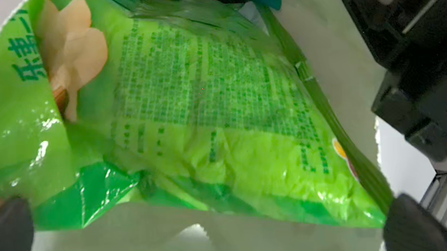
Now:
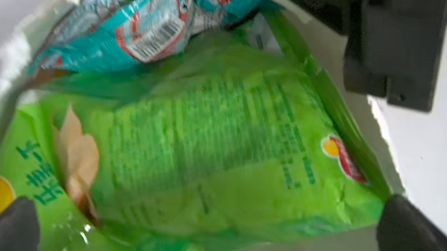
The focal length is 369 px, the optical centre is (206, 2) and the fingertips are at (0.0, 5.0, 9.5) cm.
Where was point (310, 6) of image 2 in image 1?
[366, 24]
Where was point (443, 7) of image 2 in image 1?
out of view
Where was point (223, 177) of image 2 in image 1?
[241, 134]
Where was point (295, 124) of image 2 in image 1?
[309, 114]
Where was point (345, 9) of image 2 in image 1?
[401, 44]
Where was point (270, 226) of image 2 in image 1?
[268, 197]
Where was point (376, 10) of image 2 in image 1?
out of view
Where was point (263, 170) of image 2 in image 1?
[282, 143]
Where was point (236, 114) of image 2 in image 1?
[258, 81]
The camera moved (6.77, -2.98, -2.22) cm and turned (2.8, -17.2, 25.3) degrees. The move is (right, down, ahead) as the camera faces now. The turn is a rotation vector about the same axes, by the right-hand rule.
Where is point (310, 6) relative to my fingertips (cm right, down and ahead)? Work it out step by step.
Match in image 1: (366, 24)
Lens distortion: small
With the camera's turn undone = (366, 24) rotated by (-2.8, 17.2, -25.3) degrees = (515, -65)
Disparity in x = 515 - 310 = 205 px
Pixels from centre = 515 - 206 = 309 px
Depth = (focal length * move right - pixels from centre * move ahead) / disparity = (369 * 6.77 - 309 * (-2.22)) / 205 = (2498.13 - (-685.98)) / 205 = 3184.11 / 205 = 15.5 cm
Right of the camera = (x - centre x) * depth / focal length = (310 - 206) * 15.5 / 369 = 4.4 cm
Down from the camera = (y - centre y) * depth / focal length = (6 - 2) * 15.5 / 369 = 0.2 cm
From the fingertips = (right, down, depth) - fingertips = (4.4, 0.2, 15.5) - (0.0, 5.0, 9.5) = (4.4, -4.8, 6.0) cm
Would the fingertips close on that exact spot? no
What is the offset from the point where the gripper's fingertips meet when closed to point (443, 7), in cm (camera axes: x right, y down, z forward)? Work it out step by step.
Match in image 1: out of view, so can't triangulate
Depth ≈ 9.3 cm
Right of the camera = (x - centre x) * depth / focal length = (443 - 206) * 9.3 / 369 = 6.0 cm
Down from the camera = (y - centre y) * depth / focal length = (7 - 2) * 9.3 / 369 = 0.1 cm
From the fingertips = (right, down, depth) - fingertips = (6.0, 0.1, 9.3) - (0.0, 5.0, 9.5) = (6.0, -4.9, -0.2) cm
Would the fingertips close on that exact spot? no
